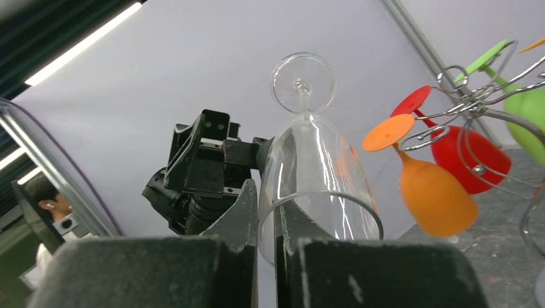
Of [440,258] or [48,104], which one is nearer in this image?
[440,258]

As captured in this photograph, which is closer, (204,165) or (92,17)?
(204,165)

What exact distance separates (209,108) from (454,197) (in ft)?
1.996

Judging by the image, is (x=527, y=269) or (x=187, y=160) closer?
(x=187, y=160)

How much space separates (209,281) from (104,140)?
85.0cm

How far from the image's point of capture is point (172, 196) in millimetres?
376

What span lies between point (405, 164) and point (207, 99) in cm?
55.2

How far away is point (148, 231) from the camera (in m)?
0.767

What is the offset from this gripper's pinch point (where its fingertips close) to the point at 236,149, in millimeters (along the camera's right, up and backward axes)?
(-42, 23, -197)

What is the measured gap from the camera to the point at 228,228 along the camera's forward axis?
3.31 inches

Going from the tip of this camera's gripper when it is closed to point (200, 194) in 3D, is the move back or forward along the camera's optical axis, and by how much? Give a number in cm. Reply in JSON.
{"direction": "forward", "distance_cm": 14.5}

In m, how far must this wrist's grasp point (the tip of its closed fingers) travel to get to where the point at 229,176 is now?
0.189

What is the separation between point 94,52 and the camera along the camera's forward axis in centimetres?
74.4

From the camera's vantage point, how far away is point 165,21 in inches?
29.69

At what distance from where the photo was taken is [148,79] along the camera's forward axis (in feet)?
2.478

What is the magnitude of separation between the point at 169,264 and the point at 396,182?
2.866ft

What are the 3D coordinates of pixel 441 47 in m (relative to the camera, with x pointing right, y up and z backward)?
(0.472, 0.297, -0.764)

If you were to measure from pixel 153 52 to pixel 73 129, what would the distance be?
0.302 meters

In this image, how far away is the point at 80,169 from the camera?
750 millimetres

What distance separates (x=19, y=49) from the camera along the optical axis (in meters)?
1.986

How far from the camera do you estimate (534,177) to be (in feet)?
1.995

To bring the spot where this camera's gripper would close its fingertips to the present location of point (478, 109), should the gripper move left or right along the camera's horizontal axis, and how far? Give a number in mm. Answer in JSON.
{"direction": "right", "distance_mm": 248}

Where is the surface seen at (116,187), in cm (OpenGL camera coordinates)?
(-42.6, -8.8, -75.8)

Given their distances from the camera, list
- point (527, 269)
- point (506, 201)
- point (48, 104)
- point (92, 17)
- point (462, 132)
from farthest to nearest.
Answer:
point (92, 17) → point (48, 104) → point (506, 201) → point (527, 269) → point (462, 132)

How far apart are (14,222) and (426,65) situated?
6230 mm

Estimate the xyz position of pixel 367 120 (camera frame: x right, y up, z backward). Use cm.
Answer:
(28.1, 9.9, -80.6)

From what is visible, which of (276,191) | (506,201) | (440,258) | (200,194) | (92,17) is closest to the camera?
(440,258)
